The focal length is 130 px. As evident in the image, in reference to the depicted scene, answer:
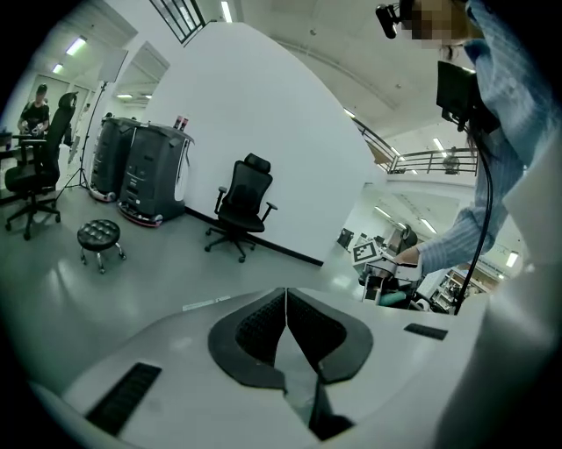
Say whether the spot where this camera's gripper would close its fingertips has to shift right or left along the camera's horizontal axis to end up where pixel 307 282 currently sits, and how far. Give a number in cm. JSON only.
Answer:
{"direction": "right", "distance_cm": 31.5}

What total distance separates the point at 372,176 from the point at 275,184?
3.519m

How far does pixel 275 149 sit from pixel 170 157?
4.247 feet

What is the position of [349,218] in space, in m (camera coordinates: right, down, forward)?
(2.723, -0.211, 5.076)

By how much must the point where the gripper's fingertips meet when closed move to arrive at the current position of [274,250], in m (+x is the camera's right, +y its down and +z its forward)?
(-0.147, 0.372, 1.989)

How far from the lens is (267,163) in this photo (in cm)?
169.6

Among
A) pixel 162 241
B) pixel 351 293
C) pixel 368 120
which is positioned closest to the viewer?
pixel 162 241

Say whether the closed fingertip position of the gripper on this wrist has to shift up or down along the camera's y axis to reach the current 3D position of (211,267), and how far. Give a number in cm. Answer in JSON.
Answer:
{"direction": "down", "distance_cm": 36.3}

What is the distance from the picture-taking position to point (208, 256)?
4.151 ft

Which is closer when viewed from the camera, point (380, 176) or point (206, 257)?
point (206, 257)

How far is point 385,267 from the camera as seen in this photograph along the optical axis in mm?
221

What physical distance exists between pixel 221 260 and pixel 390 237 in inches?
310.79

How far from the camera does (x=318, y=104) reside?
1541 millimetres

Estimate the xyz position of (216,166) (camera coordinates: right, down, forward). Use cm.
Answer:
(-93.9, -81.8, 167.1)

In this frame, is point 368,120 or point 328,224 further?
point 368,120

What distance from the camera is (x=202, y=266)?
1103mm

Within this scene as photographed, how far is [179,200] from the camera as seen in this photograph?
1516mm

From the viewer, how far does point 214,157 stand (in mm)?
1631

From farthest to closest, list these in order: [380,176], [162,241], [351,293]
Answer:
[380,176] > [351,293] > [162,241]

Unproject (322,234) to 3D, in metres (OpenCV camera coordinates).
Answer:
(0.650, 0.175, 2.125)

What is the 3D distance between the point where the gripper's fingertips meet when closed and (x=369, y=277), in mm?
221

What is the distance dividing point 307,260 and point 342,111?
249.8 cm

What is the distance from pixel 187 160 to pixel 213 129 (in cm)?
58.8

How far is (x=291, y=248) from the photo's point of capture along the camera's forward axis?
7.015 ft

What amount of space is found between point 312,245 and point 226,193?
152.9 centimetres

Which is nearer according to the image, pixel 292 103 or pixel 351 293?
pixel 292 103

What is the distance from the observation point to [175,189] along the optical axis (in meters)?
1.350
